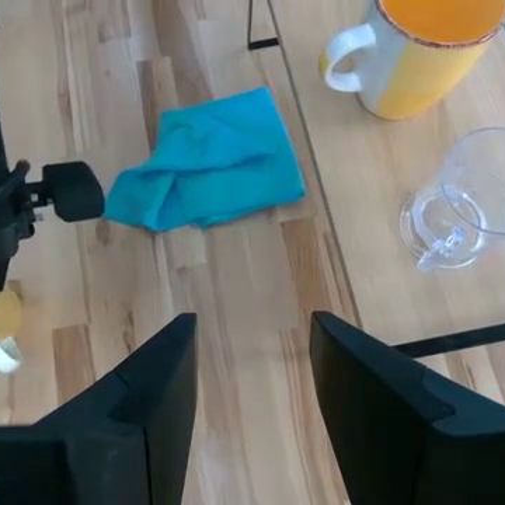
Quick check: width of the teal cloth at [222, 173]? Reply in plain English. I'd estimate 14.3 cm.
Which of the orange-lined mug at [427, 55] and the teal cloth at [222, 173] is the camera farther from? Reply in plain English. the teal cloth
The orange-lined mug at [427, 55] to the teal cloth at [222, 173], how far? Reply in plain English. About 26.3 cm apart.
